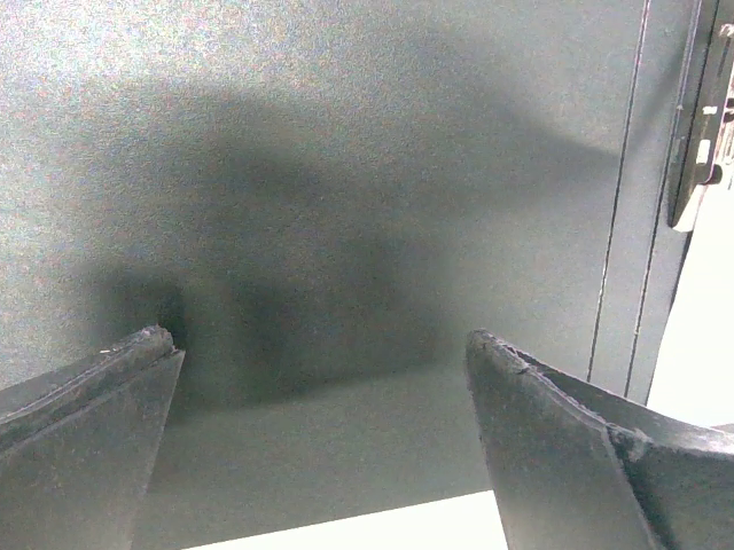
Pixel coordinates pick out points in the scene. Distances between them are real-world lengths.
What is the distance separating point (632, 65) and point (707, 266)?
8.4 centimetres

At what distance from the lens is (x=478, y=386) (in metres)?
0.137

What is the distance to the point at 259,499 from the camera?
0.562 ft

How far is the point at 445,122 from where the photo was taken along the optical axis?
0.149 m

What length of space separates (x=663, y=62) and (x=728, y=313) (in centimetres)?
10.5

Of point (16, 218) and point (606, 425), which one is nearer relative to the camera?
point (606, 425)

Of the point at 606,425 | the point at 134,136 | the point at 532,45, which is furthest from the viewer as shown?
the point at 532,45

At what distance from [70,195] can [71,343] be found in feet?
0.140

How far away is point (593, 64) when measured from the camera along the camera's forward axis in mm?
157

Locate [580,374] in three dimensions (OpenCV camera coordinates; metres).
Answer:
(0.082, 0.038, 0.196)

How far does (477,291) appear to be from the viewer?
170mm

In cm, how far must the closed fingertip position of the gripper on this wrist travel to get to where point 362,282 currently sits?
2.3

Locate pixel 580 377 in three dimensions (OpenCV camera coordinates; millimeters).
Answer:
(82, 40, 196)

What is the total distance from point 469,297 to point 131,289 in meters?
0.107

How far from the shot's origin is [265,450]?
16.6 centimetres

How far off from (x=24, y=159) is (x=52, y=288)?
35 millimetres

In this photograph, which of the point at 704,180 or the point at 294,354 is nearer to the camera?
the point at 294,354

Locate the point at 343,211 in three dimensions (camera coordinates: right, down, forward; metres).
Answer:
(-0.007, -0.019, 0.148)

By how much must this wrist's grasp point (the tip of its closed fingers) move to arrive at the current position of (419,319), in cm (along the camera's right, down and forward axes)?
(3.3, -0.4, 1.9)

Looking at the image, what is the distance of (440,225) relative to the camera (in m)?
0.159

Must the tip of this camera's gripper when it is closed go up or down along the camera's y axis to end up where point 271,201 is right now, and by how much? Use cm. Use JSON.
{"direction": "up", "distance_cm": 4.0}

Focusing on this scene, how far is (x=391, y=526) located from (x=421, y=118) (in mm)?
151

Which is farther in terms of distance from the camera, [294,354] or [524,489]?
[294,354]

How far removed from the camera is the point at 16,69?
11.4 centimetres

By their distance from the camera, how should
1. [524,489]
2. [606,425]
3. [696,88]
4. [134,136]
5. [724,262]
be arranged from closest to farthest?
[606,425], [524,489], [134,136], [696,88], [724,262]

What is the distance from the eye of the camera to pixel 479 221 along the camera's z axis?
163 mm

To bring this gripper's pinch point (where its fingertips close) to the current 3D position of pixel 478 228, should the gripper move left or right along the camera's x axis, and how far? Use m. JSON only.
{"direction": "right", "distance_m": 0.051}
